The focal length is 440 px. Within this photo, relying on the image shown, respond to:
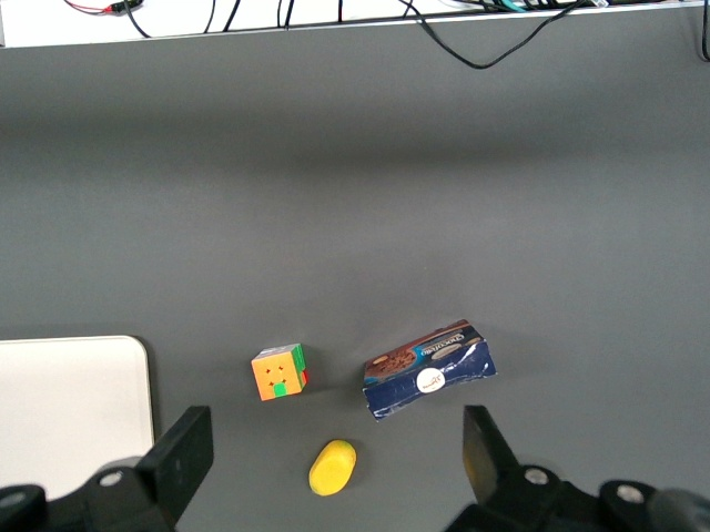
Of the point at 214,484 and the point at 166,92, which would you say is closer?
the point at 166,92

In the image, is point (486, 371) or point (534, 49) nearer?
point (486, 371)

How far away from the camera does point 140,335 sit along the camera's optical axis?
0.634m

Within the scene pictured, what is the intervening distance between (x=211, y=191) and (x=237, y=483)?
0.426 metres

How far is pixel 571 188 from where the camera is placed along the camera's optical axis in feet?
1.985

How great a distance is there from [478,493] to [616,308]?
588 millimetres

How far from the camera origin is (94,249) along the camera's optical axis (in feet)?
2.060

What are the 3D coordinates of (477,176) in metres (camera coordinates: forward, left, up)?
(0.607, -0.160, 0.119)

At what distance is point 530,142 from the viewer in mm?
602

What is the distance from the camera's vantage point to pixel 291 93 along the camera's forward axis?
607 millimetres

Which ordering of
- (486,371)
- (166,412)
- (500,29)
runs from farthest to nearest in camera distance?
1. (166,412)
2. (500,29)
3. (486,371)

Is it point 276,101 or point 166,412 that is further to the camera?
point 166,412

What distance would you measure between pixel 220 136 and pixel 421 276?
1.116 feet

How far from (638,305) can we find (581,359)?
0.107 meters

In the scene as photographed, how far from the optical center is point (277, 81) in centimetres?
60.6

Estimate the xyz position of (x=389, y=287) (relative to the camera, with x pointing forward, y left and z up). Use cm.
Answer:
(61.9, -3.9, -3.5)

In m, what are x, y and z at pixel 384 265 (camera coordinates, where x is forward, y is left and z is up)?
(0.618, -0.031, -0.004)

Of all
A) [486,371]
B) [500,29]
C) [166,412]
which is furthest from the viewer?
[166,412]

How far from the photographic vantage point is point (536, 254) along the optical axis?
0.610 meters

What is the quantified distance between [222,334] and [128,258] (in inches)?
6.72

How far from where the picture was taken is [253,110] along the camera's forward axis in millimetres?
609

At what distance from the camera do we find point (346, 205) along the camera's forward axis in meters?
0.614

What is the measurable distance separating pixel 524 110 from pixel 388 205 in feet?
0.733
